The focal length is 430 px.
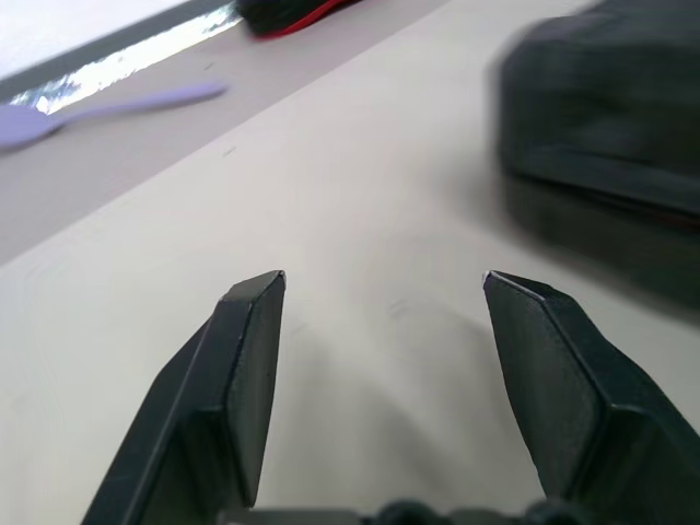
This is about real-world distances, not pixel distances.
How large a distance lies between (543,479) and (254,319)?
5.5 centimetres

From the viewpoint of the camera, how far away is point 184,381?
6.4 centimetres

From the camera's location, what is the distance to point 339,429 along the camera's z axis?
0.108 m

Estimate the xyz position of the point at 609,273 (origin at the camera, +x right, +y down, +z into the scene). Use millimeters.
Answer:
(78, 3, 129)

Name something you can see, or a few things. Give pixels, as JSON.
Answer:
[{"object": "black tool case", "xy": [613, 164]}]

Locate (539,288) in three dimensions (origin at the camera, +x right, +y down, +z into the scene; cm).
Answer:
(3.7, 0.5, 8.4)

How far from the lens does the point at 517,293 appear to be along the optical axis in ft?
0.283

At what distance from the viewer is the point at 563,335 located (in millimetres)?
69

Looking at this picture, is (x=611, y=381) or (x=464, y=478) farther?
(x=464, y=478)

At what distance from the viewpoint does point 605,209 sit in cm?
12.7

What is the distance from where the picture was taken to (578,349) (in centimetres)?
6.6

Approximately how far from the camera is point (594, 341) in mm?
67

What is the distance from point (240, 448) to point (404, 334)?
0.067 metres

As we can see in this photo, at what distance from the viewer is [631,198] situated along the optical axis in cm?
12.0

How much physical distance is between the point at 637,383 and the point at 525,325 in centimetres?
2.3

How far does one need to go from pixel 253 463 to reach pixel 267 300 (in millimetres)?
30

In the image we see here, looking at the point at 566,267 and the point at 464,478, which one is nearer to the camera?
the point at 464,478

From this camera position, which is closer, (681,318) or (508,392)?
(508,392)
